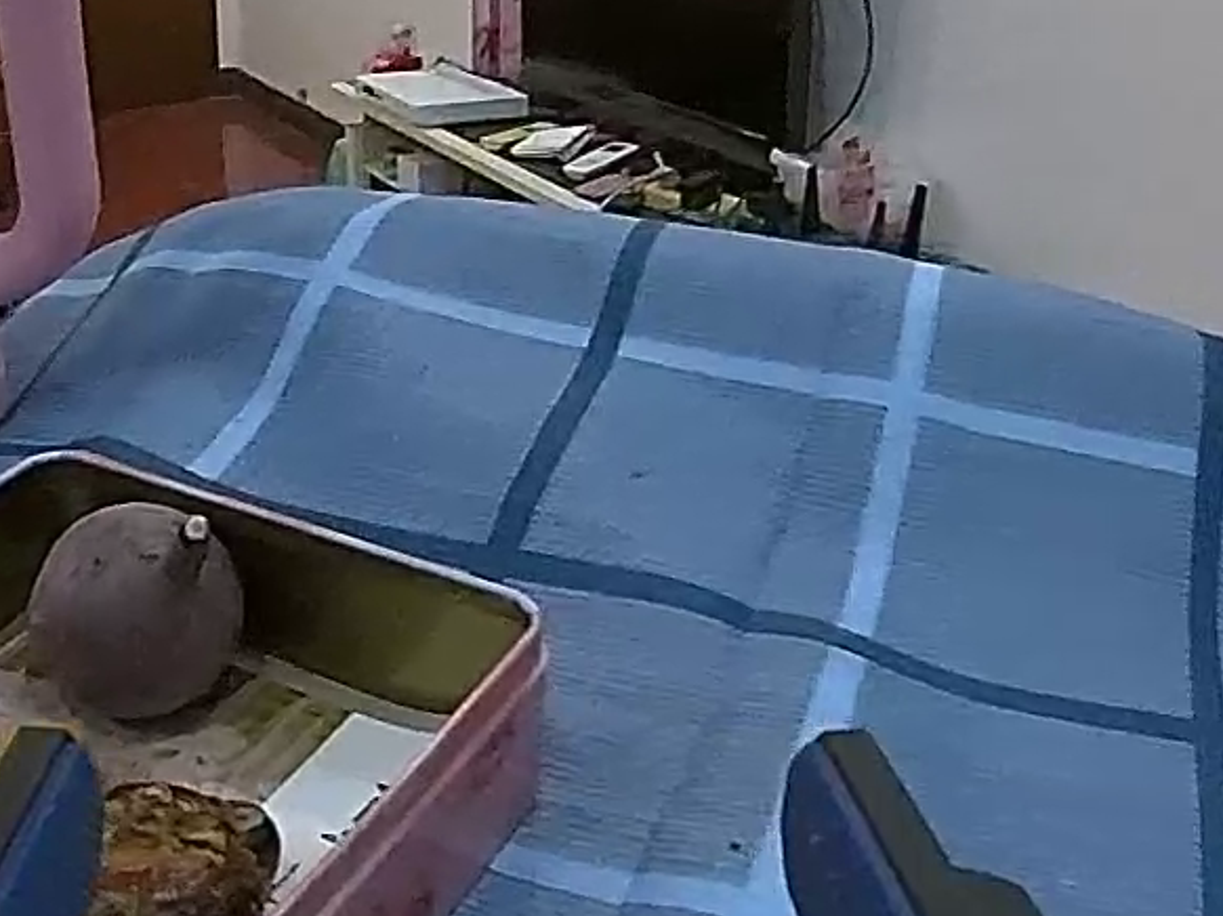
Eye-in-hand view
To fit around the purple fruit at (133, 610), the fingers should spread 50 mm.
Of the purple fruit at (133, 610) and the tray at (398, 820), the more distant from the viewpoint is the purple fruit.
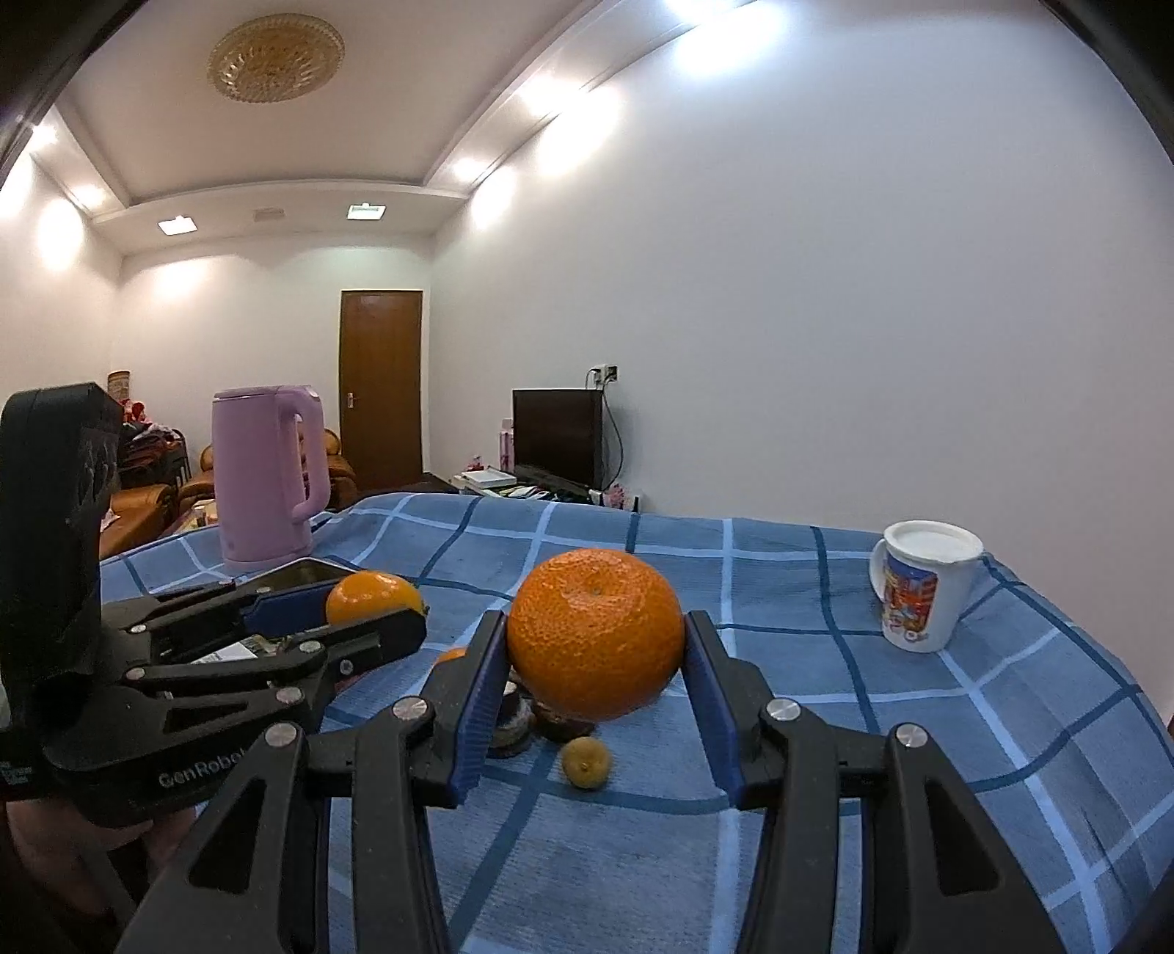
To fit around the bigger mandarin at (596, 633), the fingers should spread 44 mm.
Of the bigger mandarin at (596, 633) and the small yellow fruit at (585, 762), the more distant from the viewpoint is the small yellow fruit.
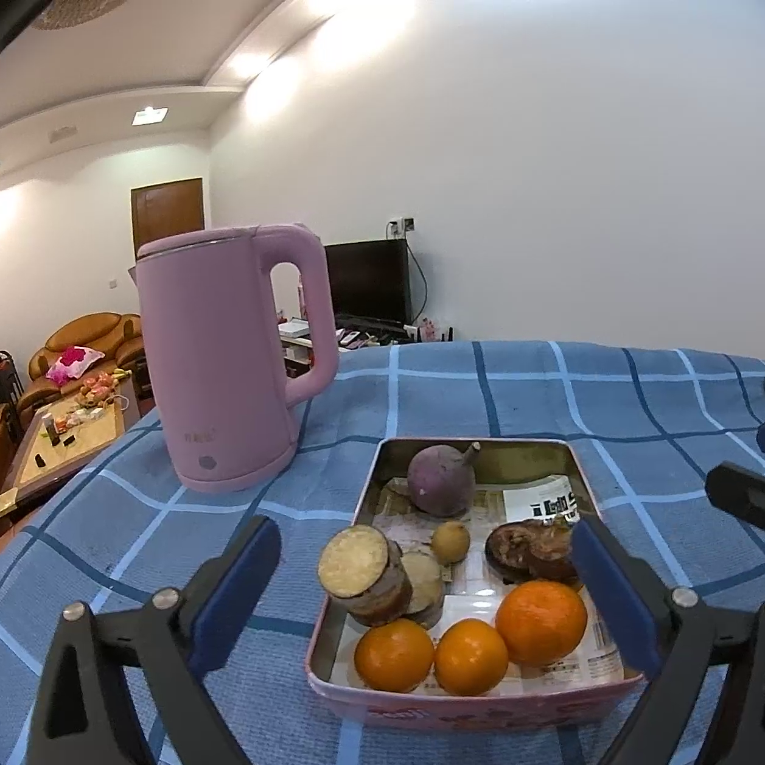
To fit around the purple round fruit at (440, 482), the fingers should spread 49 mm.
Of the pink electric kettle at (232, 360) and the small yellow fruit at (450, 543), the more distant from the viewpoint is the pink electric kettle.
